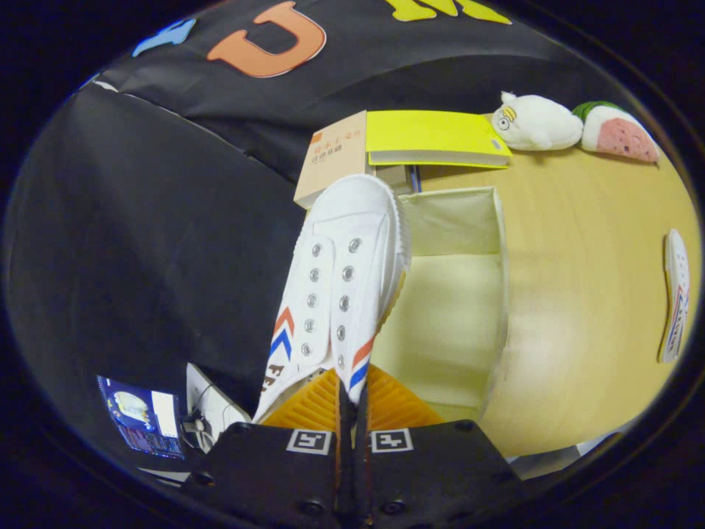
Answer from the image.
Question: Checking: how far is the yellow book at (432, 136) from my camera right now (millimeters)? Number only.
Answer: 351

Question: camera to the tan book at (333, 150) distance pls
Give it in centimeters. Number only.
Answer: 44.7

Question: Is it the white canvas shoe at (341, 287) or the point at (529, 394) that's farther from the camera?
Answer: point at (529, 394)

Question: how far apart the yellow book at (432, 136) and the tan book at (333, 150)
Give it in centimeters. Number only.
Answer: 20.7

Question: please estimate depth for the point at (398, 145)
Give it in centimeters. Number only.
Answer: 35.4

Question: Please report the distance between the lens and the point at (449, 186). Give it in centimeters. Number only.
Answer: 41.1

